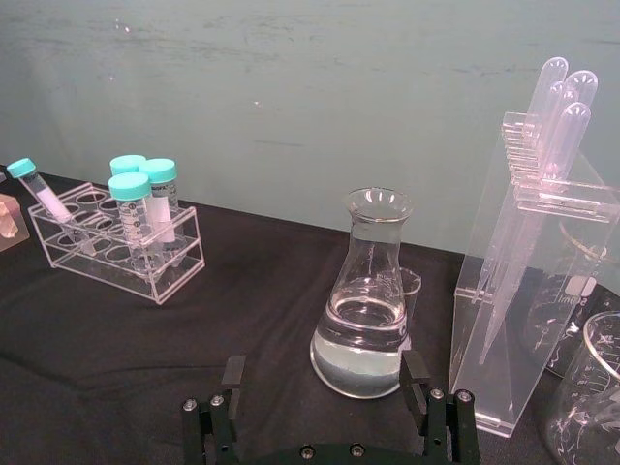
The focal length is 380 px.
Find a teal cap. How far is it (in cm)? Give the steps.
Position in the image: (128, 186)
Endpoints: (109, 189), (149, 183)
Size in pixels = √((149 - 109)² + (189 - 183)²) = 40 px
True size ≈ 3.3 cm
Distance = focal length × true size / size in pixels = 380 × 3.3 / 40 = 31.4 cm
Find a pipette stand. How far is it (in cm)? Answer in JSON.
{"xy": [572, 213], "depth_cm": 18.5}
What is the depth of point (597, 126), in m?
0.643
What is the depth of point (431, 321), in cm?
36.8
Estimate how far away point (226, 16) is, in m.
0.771
